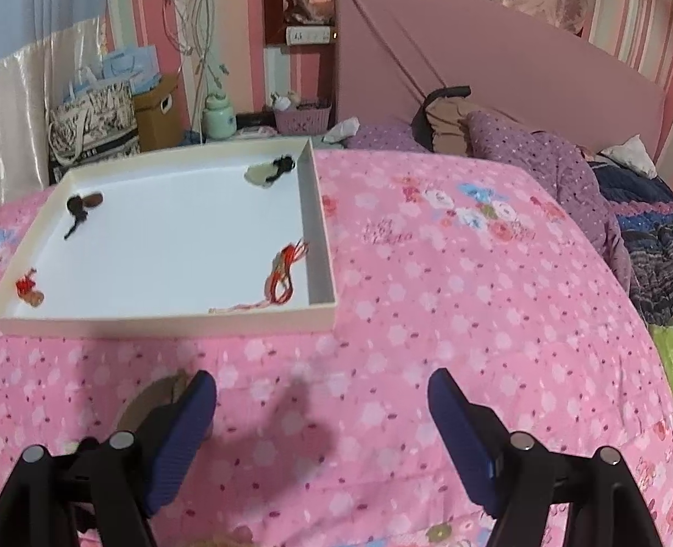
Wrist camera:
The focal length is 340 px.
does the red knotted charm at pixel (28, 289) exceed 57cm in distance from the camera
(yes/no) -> no
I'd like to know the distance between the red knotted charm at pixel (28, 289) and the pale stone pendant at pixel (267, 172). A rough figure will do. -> 30cm
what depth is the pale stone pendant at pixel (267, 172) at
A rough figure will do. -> 37cm
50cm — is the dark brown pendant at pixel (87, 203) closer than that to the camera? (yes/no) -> yes
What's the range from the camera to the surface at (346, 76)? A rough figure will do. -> 95cm
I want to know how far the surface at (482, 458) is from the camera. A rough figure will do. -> 7cm
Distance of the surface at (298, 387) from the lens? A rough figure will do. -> 22cm
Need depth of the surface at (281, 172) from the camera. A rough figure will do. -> 37cm
